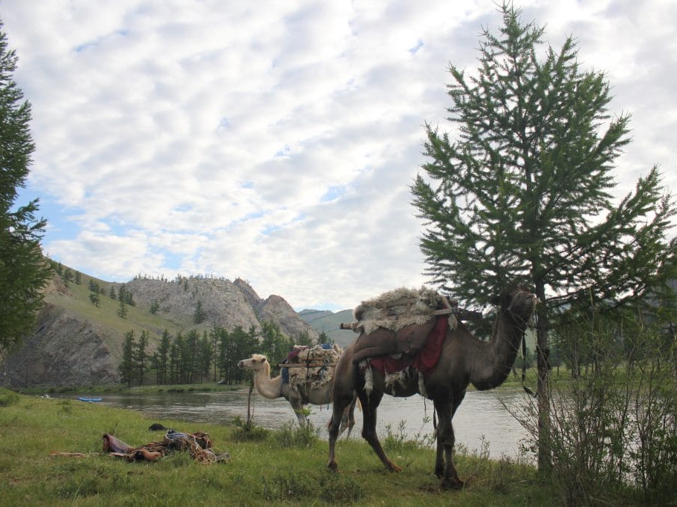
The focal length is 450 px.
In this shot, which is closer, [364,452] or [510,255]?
[510,255]

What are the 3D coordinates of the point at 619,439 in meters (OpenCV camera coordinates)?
(3.54, 2.35, 5.63)

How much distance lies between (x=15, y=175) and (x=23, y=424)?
680cm

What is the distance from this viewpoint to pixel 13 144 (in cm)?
1362

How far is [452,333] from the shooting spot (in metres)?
7.87

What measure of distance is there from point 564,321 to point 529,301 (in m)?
2.31

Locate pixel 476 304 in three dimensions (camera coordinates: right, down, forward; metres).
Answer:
(2.63, 0.98, 8.54)

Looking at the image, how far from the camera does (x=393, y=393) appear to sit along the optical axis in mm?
8481

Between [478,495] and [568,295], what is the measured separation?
386 centimetres

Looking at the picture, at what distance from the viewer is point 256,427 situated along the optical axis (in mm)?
13080

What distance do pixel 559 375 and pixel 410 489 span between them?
3.19 metres

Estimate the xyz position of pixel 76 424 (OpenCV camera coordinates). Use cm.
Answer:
(-803, 528, 1407)

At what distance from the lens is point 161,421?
20.9 meters

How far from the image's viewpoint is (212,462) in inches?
327

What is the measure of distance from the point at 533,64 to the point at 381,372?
690 centimetres

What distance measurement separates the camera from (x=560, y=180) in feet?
25.6

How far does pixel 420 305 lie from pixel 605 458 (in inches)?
141

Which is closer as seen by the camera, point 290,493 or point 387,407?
point 290,493

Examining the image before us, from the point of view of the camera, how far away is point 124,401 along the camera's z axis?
50.1 meters

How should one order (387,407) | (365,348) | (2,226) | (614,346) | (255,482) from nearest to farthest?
(614,346) < (255,482) < (365,348) < (2,226) < (387,407)

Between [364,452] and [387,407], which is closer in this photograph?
[364,452]

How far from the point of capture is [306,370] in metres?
14.6

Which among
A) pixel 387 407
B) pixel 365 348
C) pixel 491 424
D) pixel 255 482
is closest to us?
pixel 255 482
